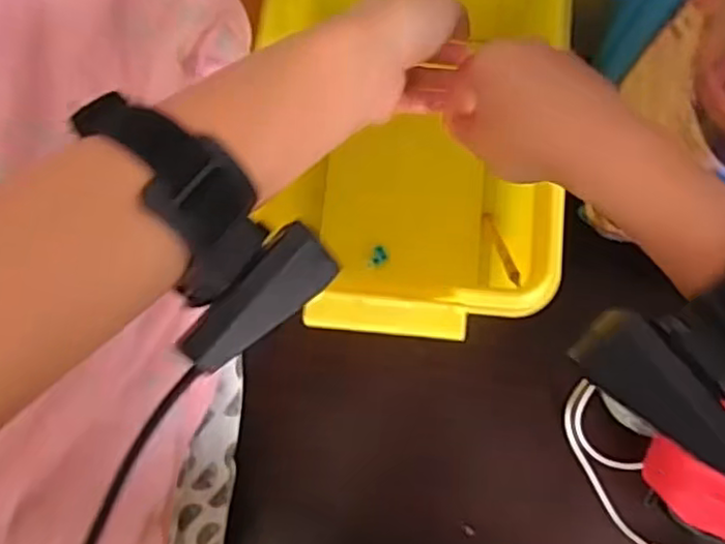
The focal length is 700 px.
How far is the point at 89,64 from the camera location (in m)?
0.36

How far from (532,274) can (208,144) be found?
233 millimetres

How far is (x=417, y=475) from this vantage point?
0.68m

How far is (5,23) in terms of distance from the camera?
0.34 metres

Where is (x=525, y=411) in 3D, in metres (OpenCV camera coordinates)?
(0.157, 0.133, 0.664)

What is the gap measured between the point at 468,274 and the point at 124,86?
301 mm

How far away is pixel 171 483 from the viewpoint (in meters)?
0.40

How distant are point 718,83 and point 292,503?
1.732 feet

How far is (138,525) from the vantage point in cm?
39.0

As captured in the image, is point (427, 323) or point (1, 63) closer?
point (1, 63)

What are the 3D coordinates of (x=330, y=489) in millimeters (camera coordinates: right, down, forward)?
(-28, 207, 677)

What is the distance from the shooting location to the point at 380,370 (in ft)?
2.25

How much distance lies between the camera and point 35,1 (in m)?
0.34

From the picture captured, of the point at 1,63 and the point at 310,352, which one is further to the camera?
the point at 310,352

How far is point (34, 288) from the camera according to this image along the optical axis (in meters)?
0.22

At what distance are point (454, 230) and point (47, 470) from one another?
0.34 meters

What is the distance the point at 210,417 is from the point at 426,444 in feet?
0.82

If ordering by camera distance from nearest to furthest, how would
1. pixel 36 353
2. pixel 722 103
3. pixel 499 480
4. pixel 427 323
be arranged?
pixel 36 353 < pixel 722 103 < pixel 427 323 < pixel 499 480

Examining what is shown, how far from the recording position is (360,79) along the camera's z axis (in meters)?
0.30

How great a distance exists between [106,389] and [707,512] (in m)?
0.35

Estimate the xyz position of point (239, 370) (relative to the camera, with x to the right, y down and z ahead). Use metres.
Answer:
(-0.089, 0.073, 0.530)

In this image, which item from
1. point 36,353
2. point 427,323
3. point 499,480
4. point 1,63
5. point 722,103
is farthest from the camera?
point 499,480
